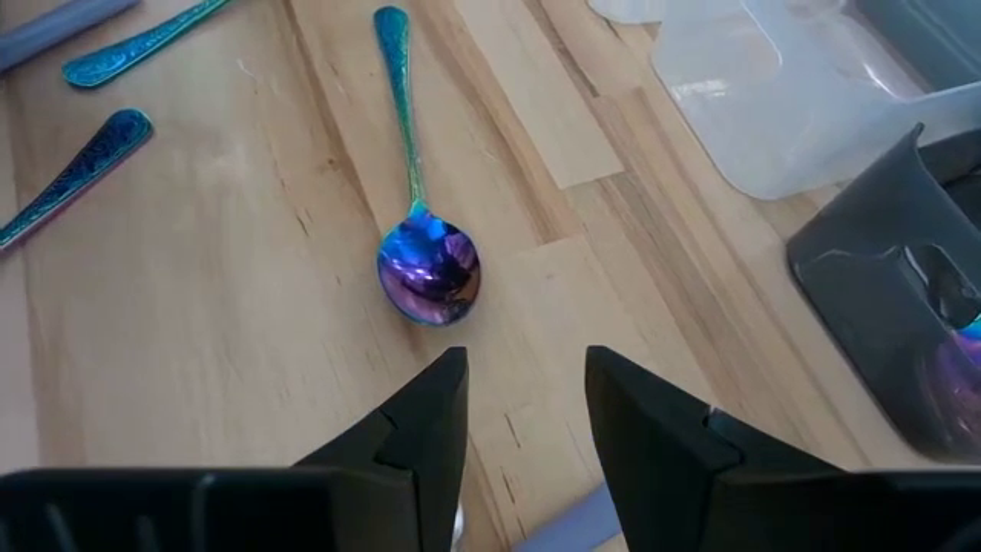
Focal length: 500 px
Q: Relative to my fingertips, how far to the side is the iridescent purple-bowled spoon at (x=426, y=252)? (in centimetres)
A: Left 3.5cm
Q: I want to know how far the teal spoon at (x=100, y=66) is from the camera. (in centimetres)
A: 24.2cm
Q: Robot: what's my move to the lilac handle at (x=46, y=36) in my own frame, on all axes? (in centimetres)
A: Left 22.5cm, then up 8.2cm, then forward 17.1cm
Q: Left or right of the claw is the teal spoon at (x=100, y=66)?
A: Left
Q: vertical offset of the teal spoon at (x=100, y=66) from the tool axis in the gripper frame? (in centimetres)
A: Up 6.8cm
Q: Along the line the hand is pointing, how far ahead of the fingertips does the iridescent purple-bowled spoon at (x=426, y=252) lie? (in centimetres)
A: 9.8cm
